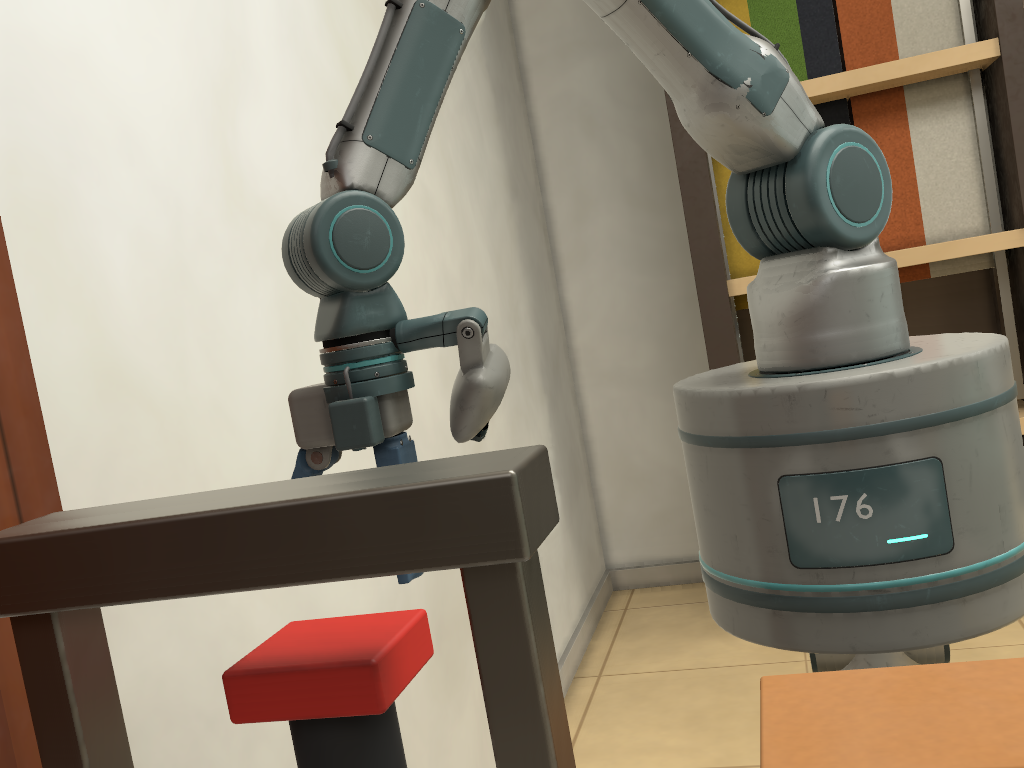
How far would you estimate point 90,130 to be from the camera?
1.17m

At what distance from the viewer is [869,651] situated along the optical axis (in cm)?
90.7

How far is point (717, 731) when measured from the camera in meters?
2.45

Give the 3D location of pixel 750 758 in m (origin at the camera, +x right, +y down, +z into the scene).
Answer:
(0.556, 0.873, 2.282)

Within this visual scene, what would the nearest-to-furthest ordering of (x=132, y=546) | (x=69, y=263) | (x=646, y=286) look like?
(x=132, y=546)
(x=69, y=263)
(x=646, y=286)

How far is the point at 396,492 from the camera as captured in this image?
0.27 metres

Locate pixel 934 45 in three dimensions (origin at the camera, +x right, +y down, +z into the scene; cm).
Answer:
(124.5, -99.8, 288.7)

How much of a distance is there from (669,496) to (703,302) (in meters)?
1.00

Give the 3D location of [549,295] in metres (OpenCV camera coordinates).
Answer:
(0.136, -0.321, 3.553)

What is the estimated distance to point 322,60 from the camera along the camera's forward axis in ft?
6.17

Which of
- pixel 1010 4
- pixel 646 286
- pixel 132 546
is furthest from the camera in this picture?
pixel 646 286

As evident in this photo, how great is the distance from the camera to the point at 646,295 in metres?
3.63

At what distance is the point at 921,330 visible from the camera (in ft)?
10.89

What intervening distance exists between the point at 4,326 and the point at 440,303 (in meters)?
1.47

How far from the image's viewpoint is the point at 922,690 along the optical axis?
0.42 metres

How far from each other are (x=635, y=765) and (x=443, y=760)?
622mm

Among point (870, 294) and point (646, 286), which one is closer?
point (870, 294)

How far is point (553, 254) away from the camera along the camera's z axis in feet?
12.13

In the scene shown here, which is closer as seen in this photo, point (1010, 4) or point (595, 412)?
point (1010, 4)

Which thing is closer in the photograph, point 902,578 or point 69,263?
point 902,578

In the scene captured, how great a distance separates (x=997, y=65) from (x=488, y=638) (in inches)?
117.89

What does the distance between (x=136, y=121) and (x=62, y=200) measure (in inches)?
8.20

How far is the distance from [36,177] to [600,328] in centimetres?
275.1
